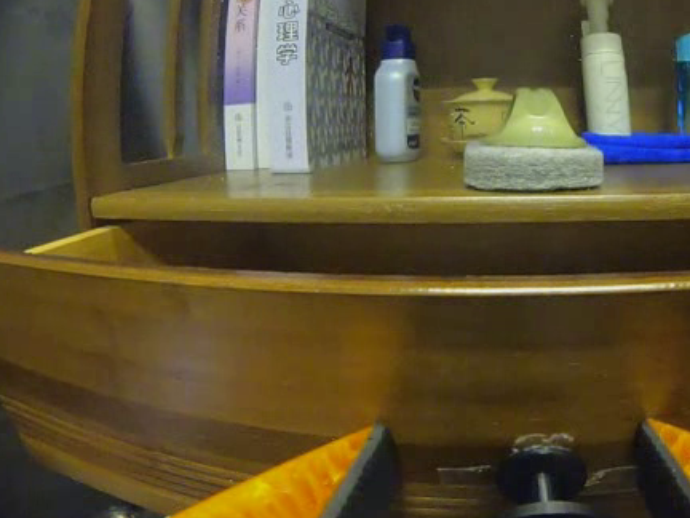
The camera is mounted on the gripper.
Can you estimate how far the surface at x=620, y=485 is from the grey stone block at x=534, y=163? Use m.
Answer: Looks like 0.170 metres.
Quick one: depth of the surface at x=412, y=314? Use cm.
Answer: Roughly 14.0 centimetres from the viewpoint.
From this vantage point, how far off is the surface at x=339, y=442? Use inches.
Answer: I'd estimate 5.8 inches.
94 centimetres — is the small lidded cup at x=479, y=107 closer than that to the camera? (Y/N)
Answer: Y
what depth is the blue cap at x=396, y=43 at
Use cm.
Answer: I'd say 42.3 centimetres.
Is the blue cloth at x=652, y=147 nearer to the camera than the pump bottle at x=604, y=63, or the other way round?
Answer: The blue cloth is closer to the camera.
